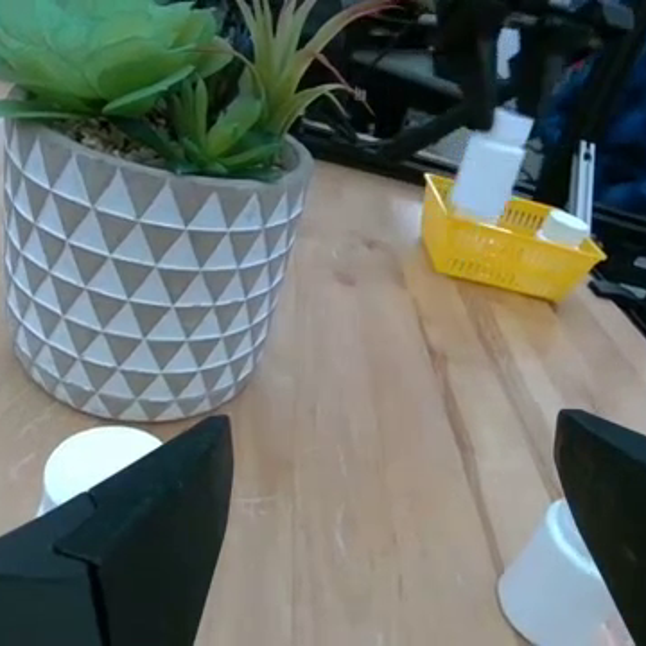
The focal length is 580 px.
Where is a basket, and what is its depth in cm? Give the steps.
Pixel: (481, 252)
Opposite edges: (422, 219), (593, 265)
Span in pixels = √((593 - 422)² + (265 - 219)²) = 177 px
True span ≈ 15.3 cm
Depth = focal length · true span / span in pixels = 580 · 15.3 / 177 = 50.1 cm
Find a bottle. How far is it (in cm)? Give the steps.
Pixel: (494, 153)
Opposite edges: (473, 217), (509, 110)
Span in pixels = √((509 - 473)² + (217 - 110)²) = 113 px
True span ≈ 7.4 cm
Depth = focal length · true span / span in pixels = 580 · 7.4 / 113 = 38.0 cm
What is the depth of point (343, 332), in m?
0.386
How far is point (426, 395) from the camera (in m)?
0.352
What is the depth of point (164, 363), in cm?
25.5
